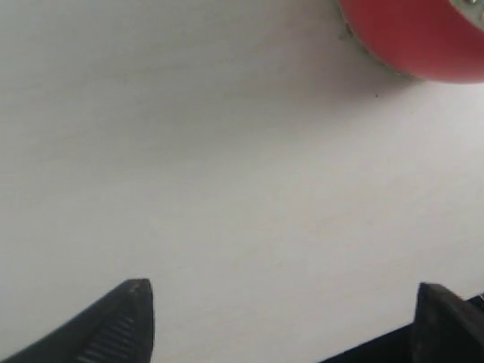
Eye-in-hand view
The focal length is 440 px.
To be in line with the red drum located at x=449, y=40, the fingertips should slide 7 centimeters right.
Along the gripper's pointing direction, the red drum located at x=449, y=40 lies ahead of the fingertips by 10 centimeters.
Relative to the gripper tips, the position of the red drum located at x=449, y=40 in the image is higher.
